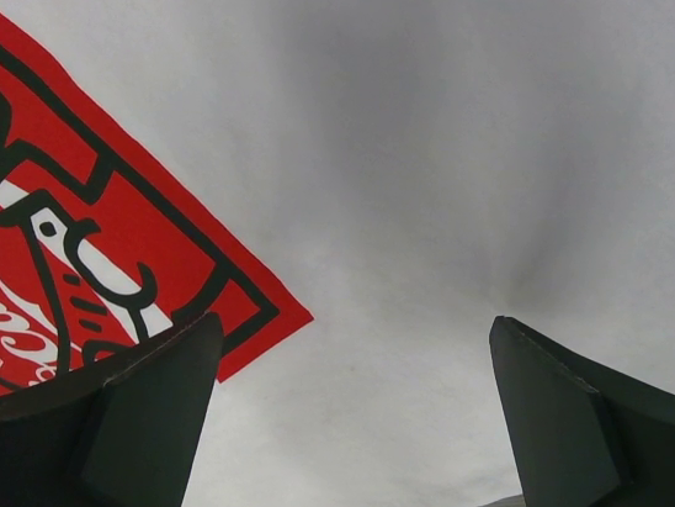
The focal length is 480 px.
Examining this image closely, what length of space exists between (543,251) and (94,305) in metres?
0.194

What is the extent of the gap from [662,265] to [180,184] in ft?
0.520

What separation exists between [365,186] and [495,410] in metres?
0.101

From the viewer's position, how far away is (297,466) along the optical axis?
0.240 meters

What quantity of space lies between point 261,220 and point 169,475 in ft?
0.289

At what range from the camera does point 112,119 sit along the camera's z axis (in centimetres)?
17.1

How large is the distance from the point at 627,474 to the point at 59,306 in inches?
9.48

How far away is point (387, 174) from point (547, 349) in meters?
0.070

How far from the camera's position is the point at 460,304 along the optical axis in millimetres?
163

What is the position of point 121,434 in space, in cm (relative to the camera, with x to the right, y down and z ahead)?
(-4.0, 3.4, 9.1)

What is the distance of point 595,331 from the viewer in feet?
0.498

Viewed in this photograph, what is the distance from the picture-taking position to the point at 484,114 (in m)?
0.131

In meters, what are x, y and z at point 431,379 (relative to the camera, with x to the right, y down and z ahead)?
(0.037, 0.049, 0.184)

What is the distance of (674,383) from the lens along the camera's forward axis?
15.2cm

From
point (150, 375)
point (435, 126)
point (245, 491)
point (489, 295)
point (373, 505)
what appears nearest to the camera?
point (150, 375)

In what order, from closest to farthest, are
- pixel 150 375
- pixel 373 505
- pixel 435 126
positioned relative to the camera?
pixel 150 375 < pixel 435 126 < pixel 373 505

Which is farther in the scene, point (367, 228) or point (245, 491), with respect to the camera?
point (245, 491)

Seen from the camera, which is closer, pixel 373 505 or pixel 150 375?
pixel 150 375

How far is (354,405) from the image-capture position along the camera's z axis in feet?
0.670

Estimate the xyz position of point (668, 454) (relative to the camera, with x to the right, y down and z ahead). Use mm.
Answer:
(45, 27, 61)

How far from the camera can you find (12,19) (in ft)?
0.539

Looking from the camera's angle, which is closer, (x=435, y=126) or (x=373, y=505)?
(x=435, y=126)

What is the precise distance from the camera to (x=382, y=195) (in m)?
0.153
